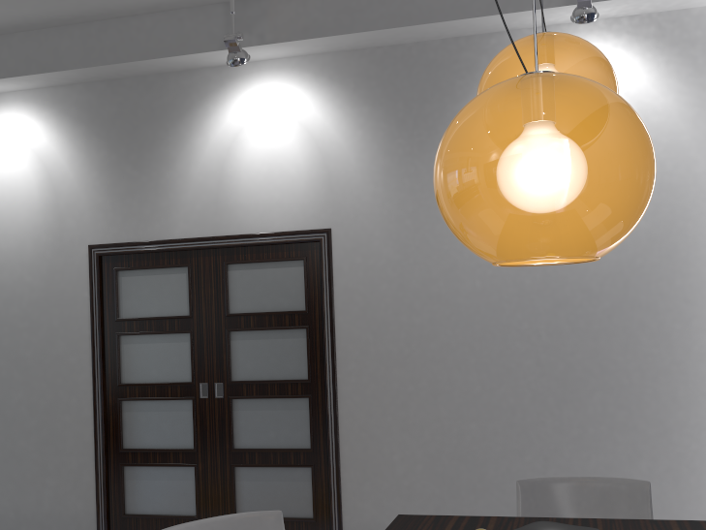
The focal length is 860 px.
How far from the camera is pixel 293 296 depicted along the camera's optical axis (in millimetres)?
5631

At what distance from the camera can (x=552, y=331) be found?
204 inches

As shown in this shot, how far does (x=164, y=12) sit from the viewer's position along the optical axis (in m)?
5.60

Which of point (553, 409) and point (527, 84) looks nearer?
point (527, 84)

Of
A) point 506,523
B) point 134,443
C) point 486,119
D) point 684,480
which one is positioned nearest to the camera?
point 486,119

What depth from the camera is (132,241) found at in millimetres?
5904

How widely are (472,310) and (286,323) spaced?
4.00 feet

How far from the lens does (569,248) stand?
1.33 metres

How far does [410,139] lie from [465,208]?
4.18 metres

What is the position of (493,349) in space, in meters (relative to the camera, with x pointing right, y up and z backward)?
(0.86, -0.52, -5.25)

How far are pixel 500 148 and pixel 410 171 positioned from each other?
4183 millimetres

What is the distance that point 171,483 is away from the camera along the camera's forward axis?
18.9ft

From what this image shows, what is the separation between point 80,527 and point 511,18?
439 cm

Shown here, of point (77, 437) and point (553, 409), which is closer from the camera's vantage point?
point (553, 409)

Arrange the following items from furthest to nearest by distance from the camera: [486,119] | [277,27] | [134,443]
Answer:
[134,443] → [277,27] → [486,119]

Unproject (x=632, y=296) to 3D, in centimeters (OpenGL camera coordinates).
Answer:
(165, -18, -507)

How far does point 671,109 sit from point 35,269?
14.2 feet

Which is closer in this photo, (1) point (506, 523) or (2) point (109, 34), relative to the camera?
(1) point (506, 523)

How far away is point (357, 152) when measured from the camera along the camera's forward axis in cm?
554

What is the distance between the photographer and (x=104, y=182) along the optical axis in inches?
236

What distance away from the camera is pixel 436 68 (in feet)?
17.9

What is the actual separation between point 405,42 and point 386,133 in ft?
1.90

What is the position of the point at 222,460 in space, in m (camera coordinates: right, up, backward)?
(-0.87, -1.31, -5.67)
